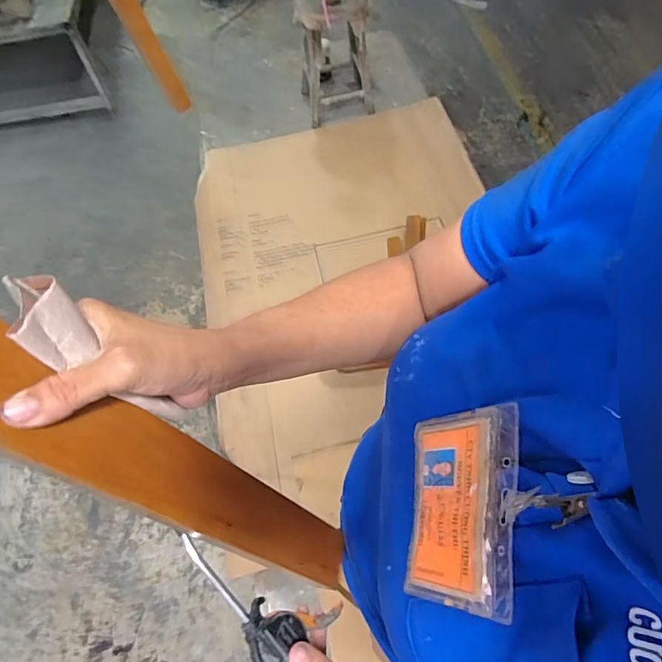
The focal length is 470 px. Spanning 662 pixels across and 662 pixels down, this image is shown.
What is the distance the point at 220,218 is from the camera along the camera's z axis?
6.392ft

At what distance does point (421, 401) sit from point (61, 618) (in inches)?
86.04

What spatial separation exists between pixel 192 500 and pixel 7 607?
2.216 metres

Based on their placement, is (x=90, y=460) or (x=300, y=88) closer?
(x=90, y=460)

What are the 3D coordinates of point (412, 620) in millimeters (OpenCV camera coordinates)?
(46, 164, 252)

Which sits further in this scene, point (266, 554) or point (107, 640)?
point (107, 640)

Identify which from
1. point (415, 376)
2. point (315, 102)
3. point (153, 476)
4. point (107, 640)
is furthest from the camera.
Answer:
point (315, 102)

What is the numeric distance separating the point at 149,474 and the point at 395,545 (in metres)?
0.157

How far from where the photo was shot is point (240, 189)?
2031 mm

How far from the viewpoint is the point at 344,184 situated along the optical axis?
2.009 meters

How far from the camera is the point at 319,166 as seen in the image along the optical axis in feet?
6.785

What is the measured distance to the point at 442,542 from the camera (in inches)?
9.84

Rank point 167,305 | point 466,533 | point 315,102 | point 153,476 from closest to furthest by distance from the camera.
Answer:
point 466,533
point 153,476
point 315,102
point 167,305

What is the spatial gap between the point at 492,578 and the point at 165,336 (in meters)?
0.207

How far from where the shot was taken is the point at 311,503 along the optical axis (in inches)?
49.16

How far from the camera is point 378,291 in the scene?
36.0 cm

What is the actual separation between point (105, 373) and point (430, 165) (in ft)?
6.703

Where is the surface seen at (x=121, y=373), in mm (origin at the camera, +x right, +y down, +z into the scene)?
(-105, 21, 229)

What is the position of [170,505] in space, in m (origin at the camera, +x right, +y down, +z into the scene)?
(-0.096, 0.104, 0.266)

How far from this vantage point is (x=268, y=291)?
174.8 cm

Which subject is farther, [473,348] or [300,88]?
[300,88]

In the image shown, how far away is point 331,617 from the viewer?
390mm

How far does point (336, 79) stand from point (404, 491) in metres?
2.471
